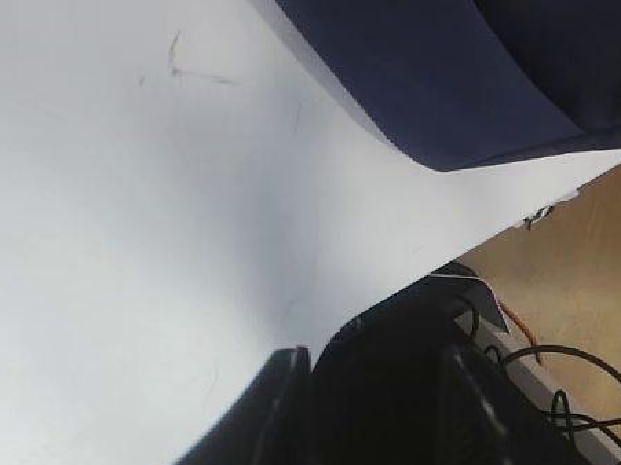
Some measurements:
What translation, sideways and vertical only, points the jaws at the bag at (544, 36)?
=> Right: 5.8 cm and up: 4.8 cm.
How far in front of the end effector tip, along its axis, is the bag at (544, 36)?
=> Around 13.9 cm.
